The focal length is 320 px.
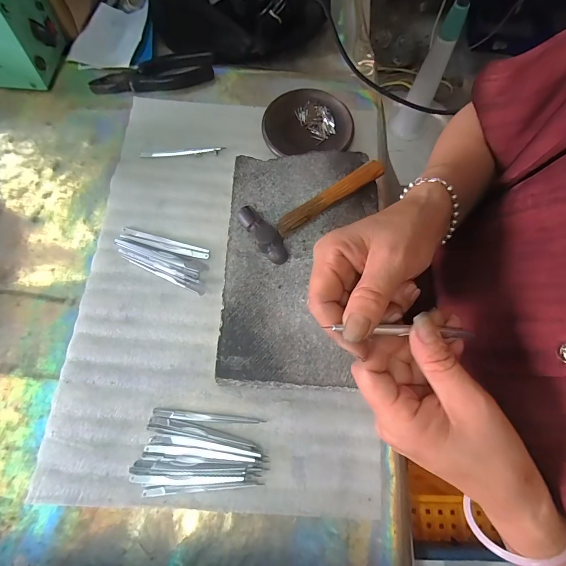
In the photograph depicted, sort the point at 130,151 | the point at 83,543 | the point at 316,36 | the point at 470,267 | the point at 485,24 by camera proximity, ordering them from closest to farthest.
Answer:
the point at 470,267, the point at 83,543, the point at 130,151, the point at 316,36, the point at 485,24

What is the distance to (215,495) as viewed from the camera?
0.293 meters

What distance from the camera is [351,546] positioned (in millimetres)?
289

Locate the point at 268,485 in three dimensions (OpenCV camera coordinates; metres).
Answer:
(-0.013, 0.188, 0.296)

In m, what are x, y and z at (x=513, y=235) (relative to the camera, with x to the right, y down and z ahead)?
(0.160, -0.033, 0.222)

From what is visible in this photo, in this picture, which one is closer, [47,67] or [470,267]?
[470,267]

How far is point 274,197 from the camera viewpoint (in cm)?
32.6

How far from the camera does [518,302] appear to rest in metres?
0.218

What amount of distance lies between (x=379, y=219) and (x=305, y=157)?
0.545 feet

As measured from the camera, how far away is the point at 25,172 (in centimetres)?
39.1

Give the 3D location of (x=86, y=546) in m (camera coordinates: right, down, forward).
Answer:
(-0.174, 0.234, 0.282)

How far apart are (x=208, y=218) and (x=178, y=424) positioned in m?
0.225

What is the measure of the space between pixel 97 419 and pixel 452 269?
355 millimetres

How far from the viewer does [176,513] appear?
0.292 metres

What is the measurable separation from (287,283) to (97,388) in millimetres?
215

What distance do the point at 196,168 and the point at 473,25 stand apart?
1295 millimetres

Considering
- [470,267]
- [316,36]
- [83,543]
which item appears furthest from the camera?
[316,36]

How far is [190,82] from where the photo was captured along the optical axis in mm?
430

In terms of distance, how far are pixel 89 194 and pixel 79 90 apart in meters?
0.161

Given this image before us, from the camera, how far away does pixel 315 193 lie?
330 mm

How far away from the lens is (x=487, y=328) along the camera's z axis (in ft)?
0.769

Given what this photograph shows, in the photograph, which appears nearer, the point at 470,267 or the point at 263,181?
the point at 470,267

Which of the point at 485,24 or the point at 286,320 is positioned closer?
the point at 286,320
